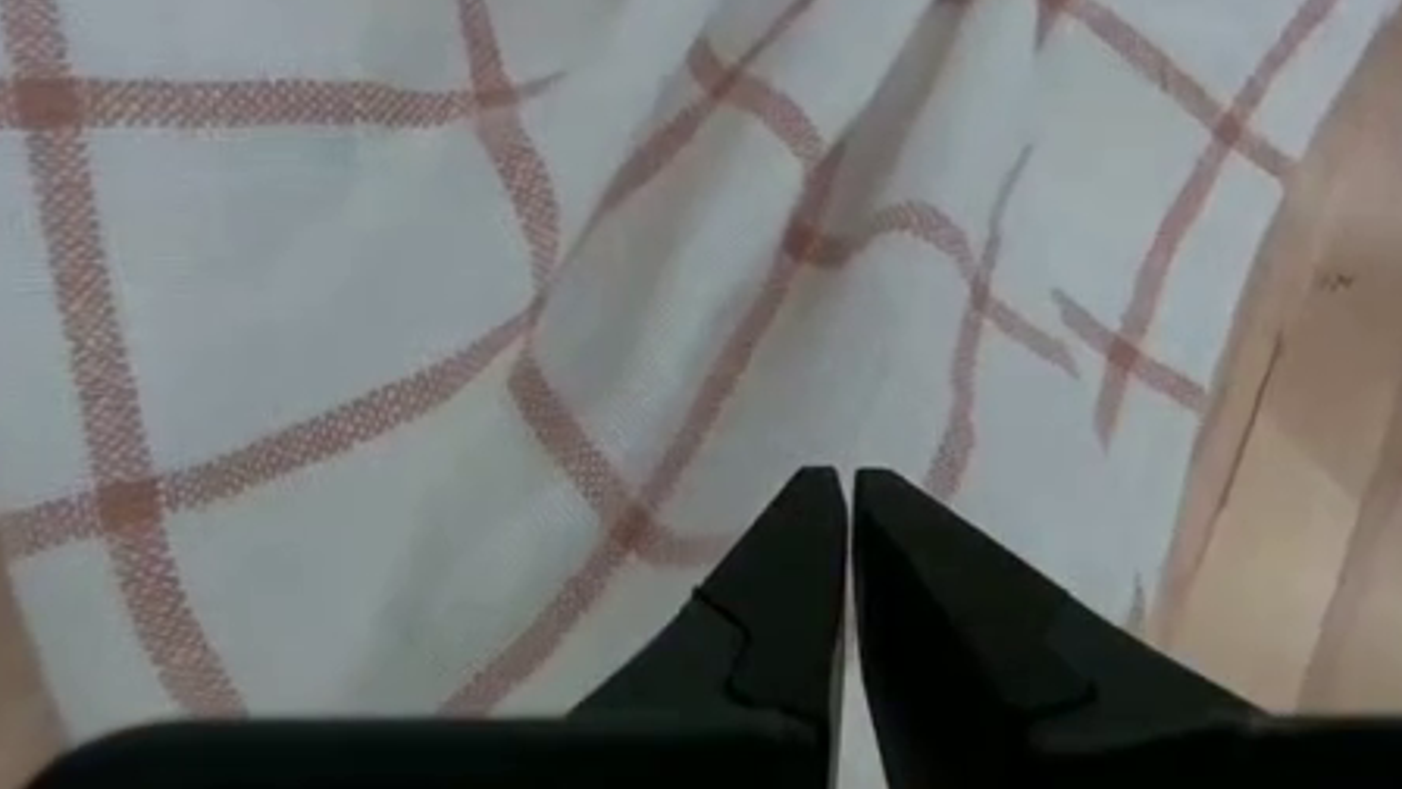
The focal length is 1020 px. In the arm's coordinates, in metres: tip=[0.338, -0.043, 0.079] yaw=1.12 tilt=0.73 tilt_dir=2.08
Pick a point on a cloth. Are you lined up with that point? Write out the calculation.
Cloth: pixel (555, 148)
Spot straight below the gripper: (602, 552)
Gap right in the picture ~ -0.016 m
Gap up in the picture ~ 0.071 m
Picture right, in the arm's axes = (cos(yaw), sin(yaw)) = (cos(1.12), sin(1.12)) = (0.436, 0.900)
Picture up, in the arm's axes = (-sin(yaw), cos(yaw)) = (-0.900, 0.436)
Move = gap right * picture right + gap up * picture up = -0.016 * (0.436, 0.900) + 0.071 * (-0.900, 0.436) = (-0.071, 0.017) m
New position = tip + move = (0.338, -0.043) + (-0.071, 0.017) = (0.267, -0.026) m
Distance to move = sqrt((-0.071)**2 + 0.017**2) = 0.073 m
Lined up (within 0.02 m)? 0.073 >= 0.02, so no
